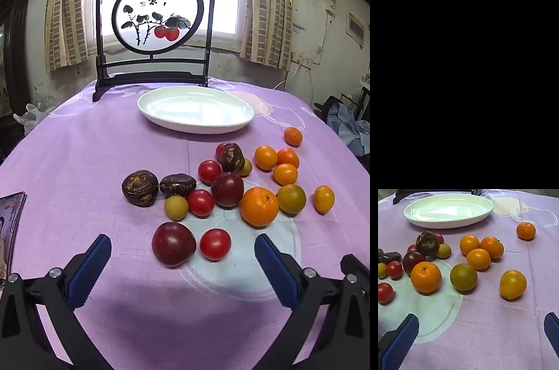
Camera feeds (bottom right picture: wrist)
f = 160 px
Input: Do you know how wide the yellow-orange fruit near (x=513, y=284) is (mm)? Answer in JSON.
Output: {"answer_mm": 38}
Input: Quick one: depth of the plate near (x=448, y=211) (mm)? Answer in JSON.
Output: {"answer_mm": 437}
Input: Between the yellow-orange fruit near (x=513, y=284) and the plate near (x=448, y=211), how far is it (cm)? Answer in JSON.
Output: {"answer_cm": 33.9}
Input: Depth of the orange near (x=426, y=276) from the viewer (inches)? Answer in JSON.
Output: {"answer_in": 7.8}
